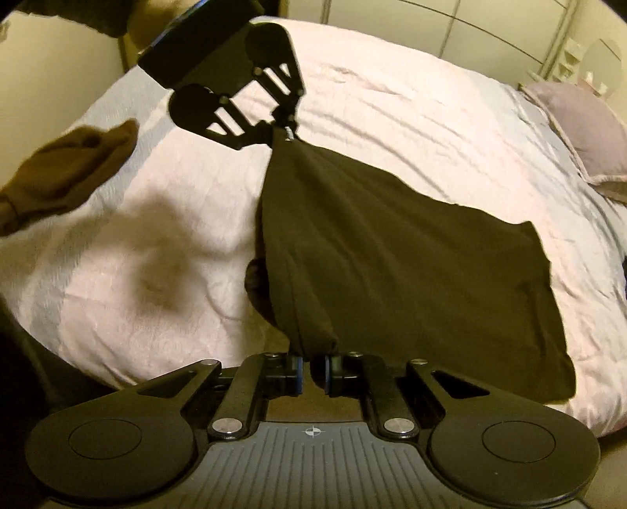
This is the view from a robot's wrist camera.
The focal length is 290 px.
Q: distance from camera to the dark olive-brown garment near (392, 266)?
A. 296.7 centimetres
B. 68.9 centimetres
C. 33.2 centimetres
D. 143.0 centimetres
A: C.
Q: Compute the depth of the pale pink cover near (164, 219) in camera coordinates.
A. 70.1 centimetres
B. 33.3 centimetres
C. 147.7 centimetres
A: B.
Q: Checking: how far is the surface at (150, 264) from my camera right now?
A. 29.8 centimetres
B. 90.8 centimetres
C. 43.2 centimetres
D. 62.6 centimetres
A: A.
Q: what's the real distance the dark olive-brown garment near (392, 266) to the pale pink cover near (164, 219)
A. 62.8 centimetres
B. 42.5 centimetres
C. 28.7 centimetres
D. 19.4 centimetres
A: C.
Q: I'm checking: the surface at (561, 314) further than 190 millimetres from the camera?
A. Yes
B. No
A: A.
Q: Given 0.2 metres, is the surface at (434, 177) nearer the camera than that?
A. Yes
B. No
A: B.
